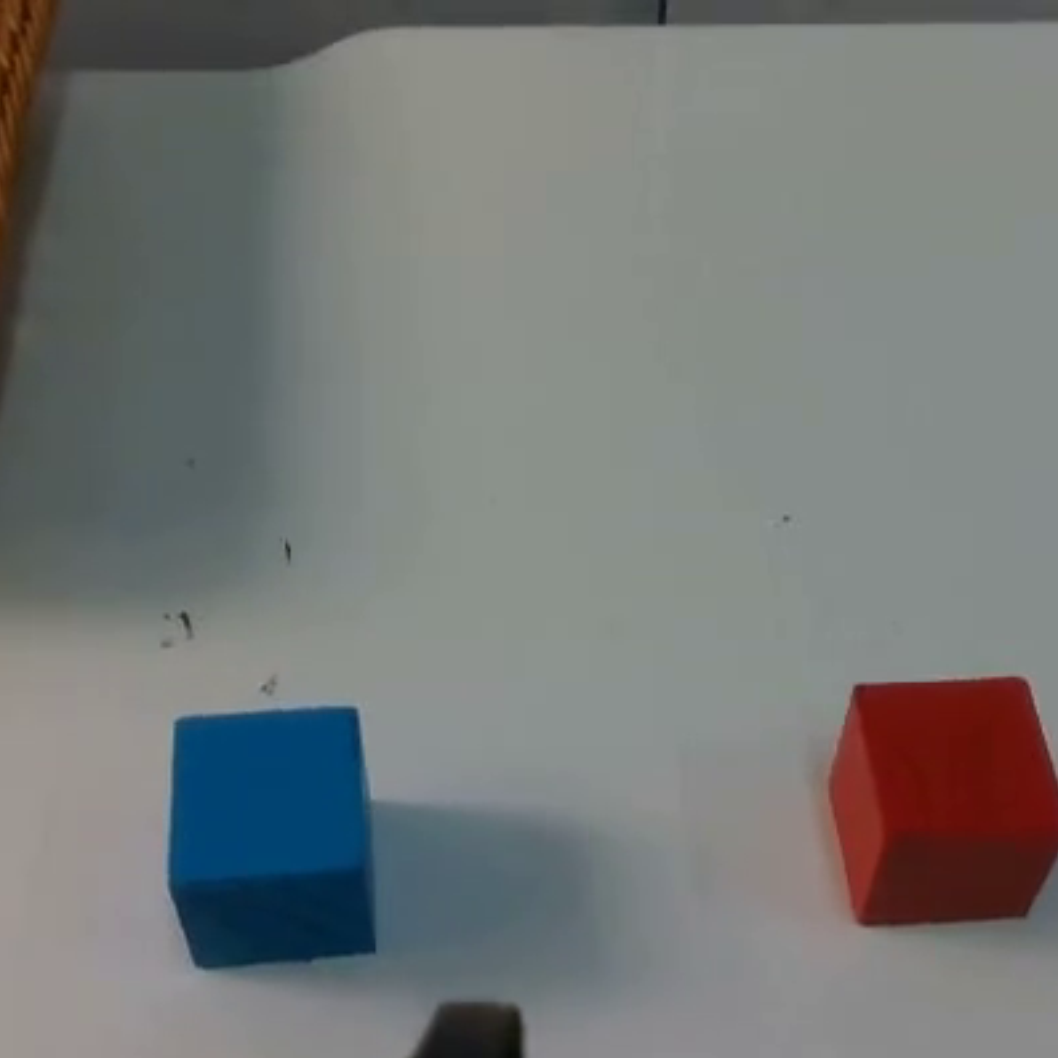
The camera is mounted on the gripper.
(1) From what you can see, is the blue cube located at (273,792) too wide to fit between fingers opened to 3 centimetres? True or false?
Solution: true
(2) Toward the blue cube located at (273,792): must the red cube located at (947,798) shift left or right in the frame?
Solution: left
